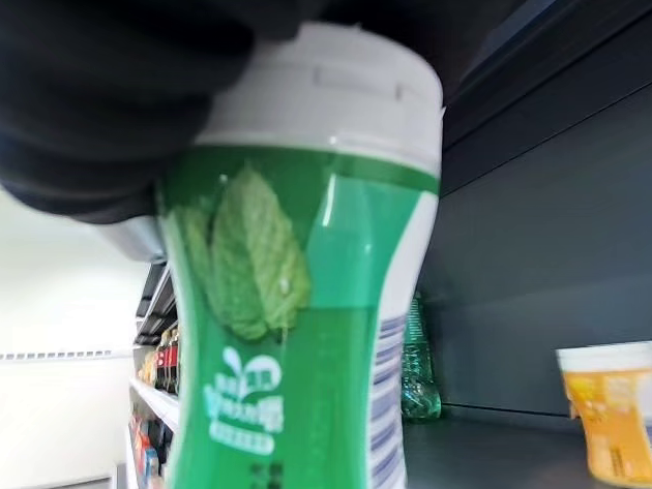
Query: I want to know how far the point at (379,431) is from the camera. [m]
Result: 0.073
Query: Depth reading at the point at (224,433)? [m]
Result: 0.060
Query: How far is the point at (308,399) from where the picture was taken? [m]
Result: 0.060
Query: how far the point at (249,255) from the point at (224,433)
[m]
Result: 0.035
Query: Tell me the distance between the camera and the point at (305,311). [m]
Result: 0.059
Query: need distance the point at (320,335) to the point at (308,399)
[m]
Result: 0.012
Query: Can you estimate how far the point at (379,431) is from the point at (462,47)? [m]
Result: 0.084
